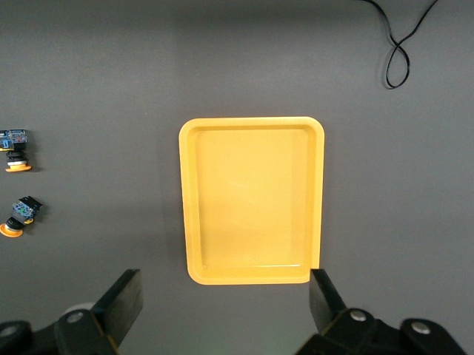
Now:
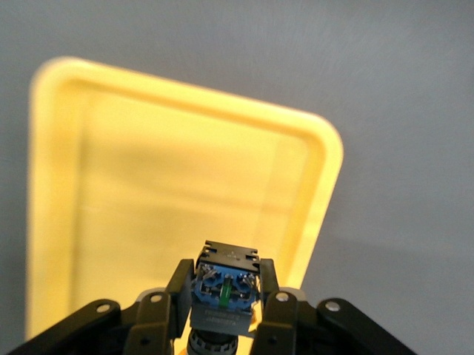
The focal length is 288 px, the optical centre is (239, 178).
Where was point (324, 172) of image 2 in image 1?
[317, 141]
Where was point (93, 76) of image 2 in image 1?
[203, 124]
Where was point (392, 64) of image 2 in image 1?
[336, 84]
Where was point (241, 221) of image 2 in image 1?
[283, 178]
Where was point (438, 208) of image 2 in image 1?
[381, 147]
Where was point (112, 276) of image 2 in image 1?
[222, 226]
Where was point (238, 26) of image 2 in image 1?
[261, 85]
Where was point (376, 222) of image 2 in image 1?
[352, 161]
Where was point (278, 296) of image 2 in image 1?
on the gripper
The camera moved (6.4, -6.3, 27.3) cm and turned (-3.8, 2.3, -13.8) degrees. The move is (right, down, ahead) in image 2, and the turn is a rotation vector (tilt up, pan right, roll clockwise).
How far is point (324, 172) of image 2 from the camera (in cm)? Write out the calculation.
In image 1: (317, 141)
Lens distortion: small
Corrected for the turn = (317, 141) rotated by (3.8, -2.3, 13.8) degrees = (314, 140)
Disparity in y = 140 - 172 = -32 px
Pixels from centre = 140 - 178 = -38 px
Depth = (focal length * move down - pixels from centre * move ahead) / disparity = (288 * (-6.3) - (-38) * 27.3) / (-32) = (-1814.4 - (-1037.4)) / (-32) = -777 / (-32) = 24.3 cm
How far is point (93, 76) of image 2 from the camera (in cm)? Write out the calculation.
In image 1: (203, 124)
Lens distortion: small
Corrected for the turn = (203, 124) rotated by (3.8, -2.3, 13.8) degrees = (207, 95)
Disparity in x = 207 - 93 = 114 px
Pixels from centre = 207 - 239 = -32 px
Depth = (focal length * move right - pixels from centre * move ahead) / disparity = (288 * 6.4 - (-32) * 27.3) / 114 = (1843.2 - (-873.6)) / 114 = 2716.8 / 114 = 23.8 cm
